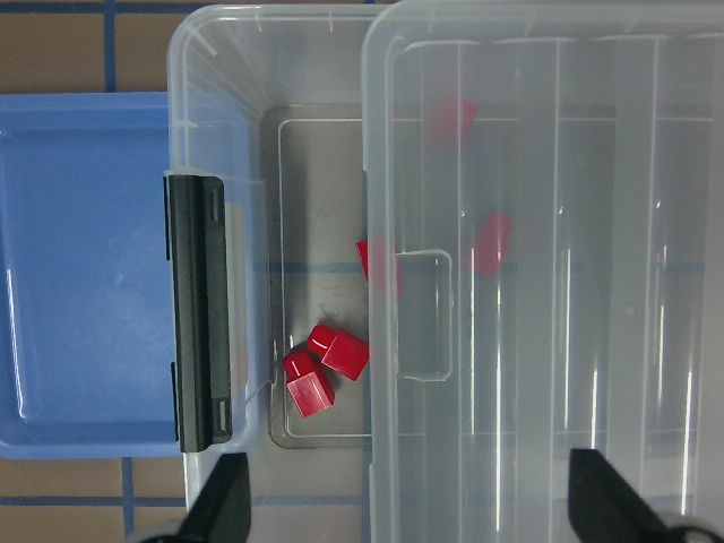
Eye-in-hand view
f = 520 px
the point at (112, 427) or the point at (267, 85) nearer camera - The point at (267, 85)
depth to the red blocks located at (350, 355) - 469 millimetres
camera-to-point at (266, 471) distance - 514 millimetres
